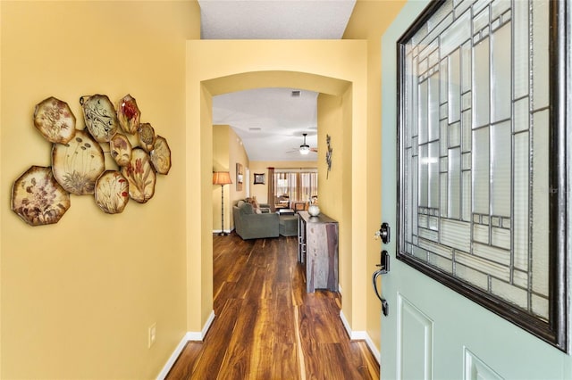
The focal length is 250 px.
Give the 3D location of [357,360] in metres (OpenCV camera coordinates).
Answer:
(0.51, 1.23, 1.78)

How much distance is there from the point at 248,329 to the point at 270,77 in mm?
2152

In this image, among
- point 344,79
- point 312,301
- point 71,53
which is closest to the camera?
point 71,53

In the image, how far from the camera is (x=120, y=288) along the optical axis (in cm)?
118

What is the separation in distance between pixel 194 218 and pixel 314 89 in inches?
60.0

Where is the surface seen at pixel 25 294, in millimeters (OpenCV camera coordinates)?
(-804, 324, 765)

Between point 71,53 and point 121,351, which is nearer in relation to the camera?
point 71,53

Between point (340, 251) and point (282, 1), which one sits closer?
point (282, 1)

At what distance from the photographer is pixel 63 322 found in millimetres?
892

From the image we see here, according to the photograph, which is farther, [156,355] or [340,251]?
[340,251]

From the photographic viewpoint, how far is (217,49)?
195 centimetres

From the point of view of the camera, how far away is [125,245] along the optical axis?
4.00 feet

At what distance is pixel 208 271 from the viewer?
2203 mm

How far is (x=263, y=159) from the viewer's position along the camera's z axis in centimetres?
952

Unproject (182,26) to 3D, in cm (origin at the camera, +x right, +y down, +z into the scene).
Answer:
(-77, -122, 184)

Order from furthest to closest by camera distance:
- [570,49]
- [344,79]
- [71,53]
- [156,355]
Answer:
[344,79], [156,355], [71,53], [570,49]

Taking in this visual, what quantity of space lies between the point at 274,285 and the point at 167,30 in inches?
109

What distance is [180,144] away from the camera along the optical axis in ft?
6.07

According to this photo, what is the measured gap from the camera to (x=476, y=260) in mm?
694

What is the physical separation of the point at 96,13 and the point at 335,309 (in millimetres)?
2760

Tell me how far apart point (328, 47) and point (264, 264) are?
313cm

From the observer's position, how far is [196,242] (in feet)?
6.50

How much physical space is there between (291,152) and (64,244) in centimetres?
812
